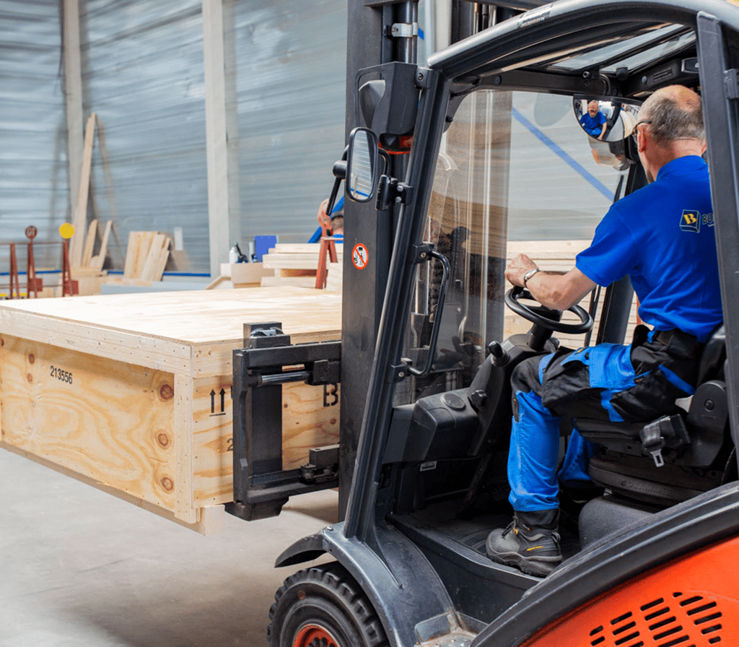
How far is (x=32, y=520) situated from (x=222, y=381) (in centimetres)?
337

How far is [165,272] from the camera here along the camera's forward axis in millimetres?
13375

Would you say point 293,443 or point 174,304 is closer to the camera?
point 293,443

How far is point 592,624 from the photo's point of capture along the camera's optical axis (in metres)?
1.81

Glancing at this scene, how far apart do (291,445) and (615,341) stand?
50.1 inches

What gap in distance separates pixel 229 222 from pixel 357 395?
9438 mm

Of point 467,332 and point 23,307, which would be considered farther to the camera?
point 23,307

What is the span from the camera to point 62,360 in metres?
3.63

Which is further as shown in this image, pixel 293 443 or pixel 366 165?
pixel 293 443

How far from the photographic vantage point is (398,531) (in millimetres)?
2678

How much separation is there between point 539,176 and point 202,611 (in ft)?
9.25

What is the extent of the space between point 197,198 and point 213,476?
10.3m

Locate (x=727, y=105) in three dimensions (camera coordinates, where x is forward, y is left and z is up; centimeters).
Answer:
(163, -71, 43)

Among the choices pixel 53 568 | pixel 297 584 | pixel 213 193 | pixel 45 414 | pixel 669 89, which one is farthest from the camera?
pixel 213 193

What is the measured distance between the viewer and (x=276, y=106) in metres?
11.1

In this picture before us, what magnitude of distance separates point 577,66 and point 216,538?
12.2ft

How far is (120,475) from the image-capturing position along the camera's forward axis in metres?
3.25

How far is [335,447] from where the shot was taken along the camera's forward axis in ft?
10.2

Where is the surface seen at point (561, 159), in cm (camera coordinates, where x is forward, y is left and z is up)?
(257, -60, 51)

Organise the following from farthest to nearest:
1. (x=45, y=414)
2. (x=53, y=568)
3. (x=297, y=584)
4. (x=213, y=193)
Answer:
1. (x=213, y=193)
2. (x=53, y=568)
3. (x=45, y=414)
4. (x=297, y=584)

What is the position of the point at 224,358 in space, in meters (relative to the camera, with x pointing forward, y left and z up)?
(2.89, 0.51, -0.12)

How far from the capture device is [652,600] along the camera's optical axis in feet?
5.52

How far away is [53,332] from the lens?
3582 mm
